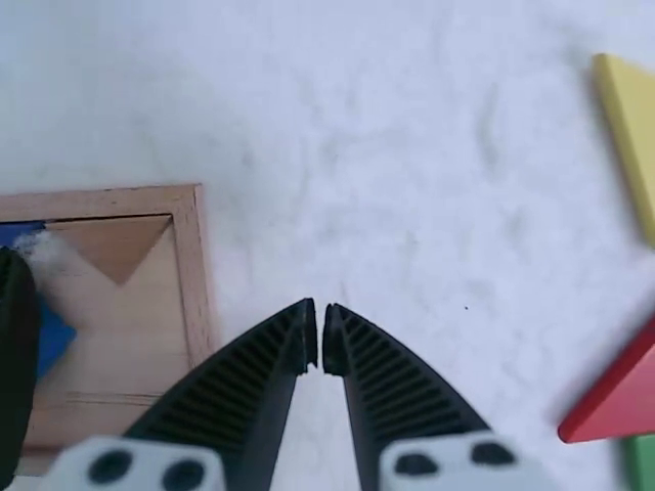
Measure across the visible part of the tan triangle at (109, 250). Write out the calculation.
True span ≈ 2.3 cm
Opposite edges: (107, 219), (111, 278)
Span in the image = √((111 - 107)² + (278 - 219)²) = 59 px
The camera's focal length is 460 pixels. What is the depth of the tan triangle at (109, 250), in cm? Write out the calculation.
Distance from the camera = focal length · true span / span in the image = 460 · 2.3 / 59 = 17.9 cm
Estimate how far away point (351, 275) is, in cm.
16.9
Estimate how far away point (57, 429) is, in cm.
20.2
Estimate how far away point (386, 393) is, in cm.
9.4
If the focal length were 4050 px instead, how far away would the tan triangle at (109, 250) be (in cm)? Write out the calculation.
Distance from the camera = focal length · true span / span in the image = 4050 · 2.3 / 59 = 157.9 cm
